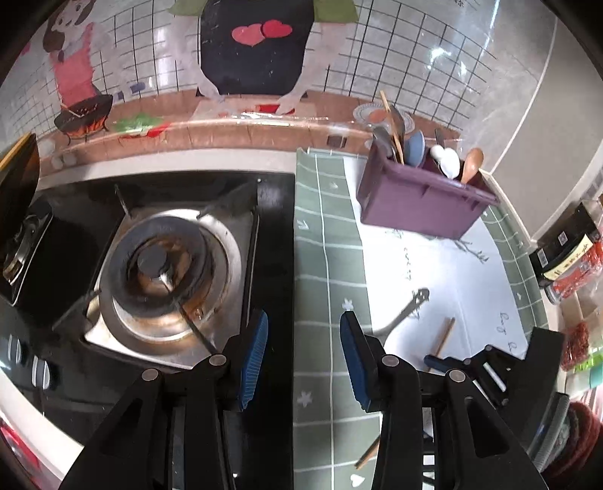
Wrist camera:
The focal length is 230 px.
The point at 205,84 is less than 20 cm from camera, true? Nope.
